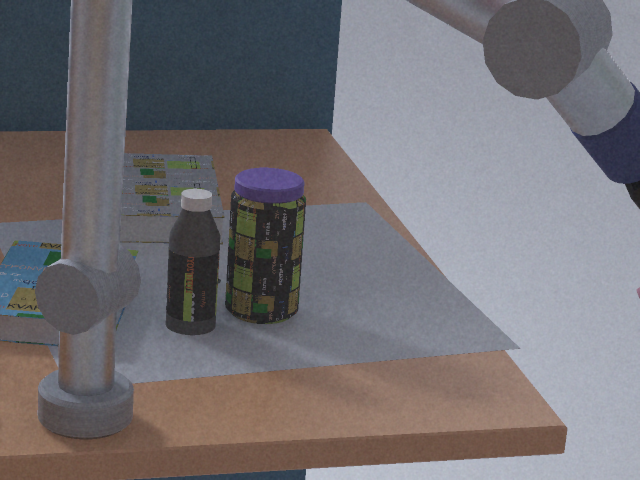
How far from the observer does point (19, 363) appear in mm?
1631

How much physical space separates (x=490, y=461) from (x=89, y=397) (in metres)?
1.701

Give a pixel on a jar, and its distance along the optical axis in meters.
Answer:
(265, 245), 1.718 meters

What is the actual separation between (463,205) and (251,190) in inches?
106.25

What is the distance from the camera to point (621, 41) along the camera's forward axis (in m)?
6.096

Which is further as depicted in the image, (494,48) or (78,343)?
(78,343)

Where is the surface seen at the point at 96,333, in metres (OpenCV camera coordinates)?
(-0.191, 0.080, 1.481)

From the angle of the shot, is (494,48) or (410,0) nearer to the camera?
(494,48)

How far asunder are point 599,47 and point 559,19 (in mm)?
51

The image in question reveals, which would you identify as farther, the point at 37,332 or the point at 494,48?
the point at 37,332

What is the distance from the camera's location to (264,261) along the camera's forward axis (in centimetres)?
172.4

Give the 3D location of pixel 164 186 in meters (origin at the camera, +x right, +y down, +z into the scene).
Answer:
(-0.182, -0.063, 2.023)

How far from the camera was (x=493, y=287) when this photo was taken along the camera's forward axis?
3872 mm

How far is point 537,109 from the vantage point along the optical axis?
5.223 metres

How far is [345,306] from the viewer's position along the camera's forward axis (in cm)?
181.3

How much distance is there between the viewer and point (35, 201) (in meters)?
2.041

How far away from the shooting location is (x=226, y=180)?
7.082 ft

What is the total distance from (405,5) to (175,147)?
165.68 inches
